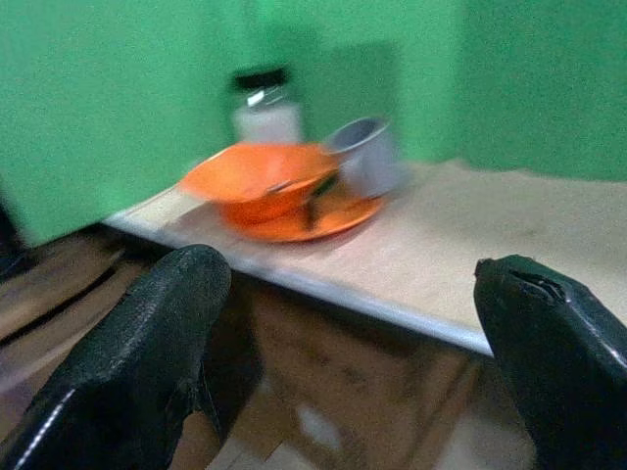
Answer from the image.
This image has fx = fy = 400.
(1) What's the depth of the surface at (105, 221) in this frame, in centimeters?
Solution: 56.6 centimeters
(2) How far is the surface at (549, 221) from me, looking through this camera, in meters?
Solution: 0.429 meters
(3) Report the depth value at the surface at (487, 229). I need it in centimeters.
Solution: 42.5 centimeters
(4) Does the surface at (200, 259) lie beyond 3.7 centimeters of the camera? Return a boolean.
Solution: true
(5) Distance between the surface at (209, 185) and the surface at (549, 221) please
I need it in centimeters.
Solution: 40.0 centimeters
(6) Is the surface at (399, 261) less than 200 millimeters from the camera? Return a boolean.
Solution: false
